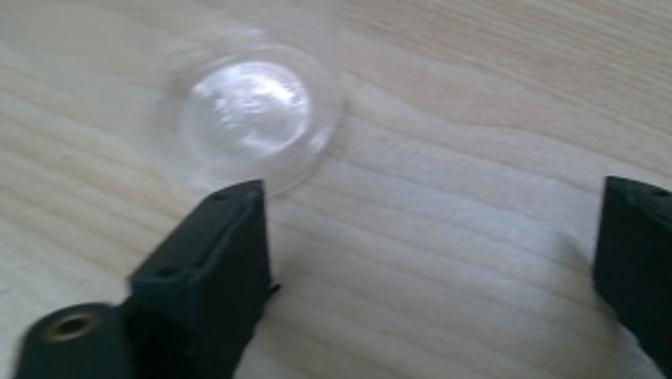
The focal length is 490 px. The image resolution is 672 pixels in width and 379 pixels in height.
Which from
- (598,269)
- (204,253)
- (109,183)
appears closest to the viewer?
(204,253)

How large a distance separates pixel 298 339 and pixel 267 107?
0.059 m

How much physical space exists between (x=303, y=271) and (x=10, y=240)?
0.069 m

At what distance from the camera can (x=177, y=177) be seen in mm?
124

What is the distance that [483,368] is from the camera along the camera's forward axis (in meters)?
0.099

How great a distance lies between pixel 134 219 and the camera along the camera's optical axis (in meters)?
0.120

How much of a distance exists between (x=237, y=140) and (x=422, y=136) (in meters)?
0.047

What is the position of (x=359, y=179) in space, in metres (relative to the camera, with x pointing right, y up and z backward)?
(0.006, 0.003, -0.119)

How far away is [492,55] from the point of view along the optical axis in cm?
13.1

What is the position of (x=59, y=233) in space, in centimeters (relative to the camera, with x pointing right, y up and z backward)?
(-6.4, -1.0, -12.1)

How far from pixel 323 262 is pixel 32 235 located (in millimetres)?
68

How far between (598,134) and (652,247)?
0.176 ft

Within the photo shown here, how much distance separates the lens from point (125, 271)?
11.5 cm

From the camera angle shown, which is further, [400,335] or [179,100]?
[179,100]

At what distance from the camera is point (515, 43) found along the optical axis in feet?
0.432

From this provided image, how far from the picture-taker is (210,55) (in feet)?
0.455

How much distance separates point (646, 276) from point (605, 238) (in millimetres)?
12

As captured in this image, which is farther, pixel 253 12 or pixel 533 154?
pixel 253 12

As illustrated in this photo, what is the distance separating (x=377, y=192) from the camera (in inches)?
4.61

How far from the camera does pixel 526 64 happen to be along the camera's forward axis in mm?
128

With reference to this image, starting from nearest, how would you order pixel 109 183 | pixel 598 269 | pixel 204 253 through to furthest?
1. pixel 204 253
2. pixel 598 269
3. pixel 109 183

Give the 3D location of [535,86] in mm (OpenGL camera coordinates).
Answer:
(53, 27, -125)
